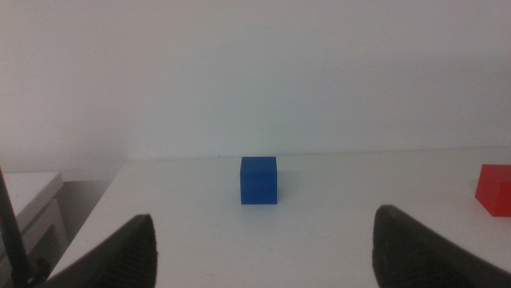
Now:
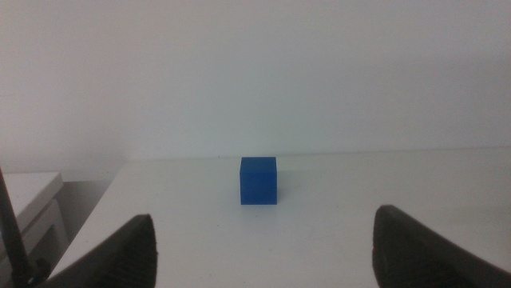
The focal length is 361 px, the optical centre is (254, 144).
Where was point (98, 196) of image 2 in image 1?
[98, 196]
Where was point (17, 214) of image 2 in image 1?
[17, 214]
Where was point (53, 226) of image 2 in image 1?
[52, 226]
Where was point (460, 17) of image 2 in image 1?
[460, 16]
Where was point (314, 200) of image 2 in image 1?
[314, 200]
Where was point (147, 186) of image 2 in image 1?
[147, 186]
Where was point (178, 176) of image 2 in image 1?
[178, 176]
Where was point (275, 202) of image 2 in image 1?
[275, 202]
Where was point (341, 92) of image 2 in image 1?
[341, 92]
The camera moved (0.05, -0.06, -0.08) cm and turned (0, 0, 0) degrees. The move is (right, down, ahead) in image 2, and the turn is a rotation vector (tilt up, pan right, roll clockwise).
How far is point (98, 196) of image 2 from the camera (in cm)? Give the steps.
Same point in image 1: (98, 196)
Lens distortion: small
With the camera's turn undone = (98, 196) rotated by (0, 0, 0) degrees = (98, 196)
Disparity in x = 98 - 98 = 0 px, too small to triangulate
Depth by eye ~ 67.4 cm
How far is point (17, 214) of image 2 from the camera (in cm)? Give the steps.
Same point in image 1: (17, 214)
Lens distortion: small
With the camera's turn undone = (17, 214) rotated by (0, 0, 0) degrees = (17, 214)
Disparity in x = 17 - 17 = 0 px, too small to triangulate
Depth by eye ~ 49.0 cm
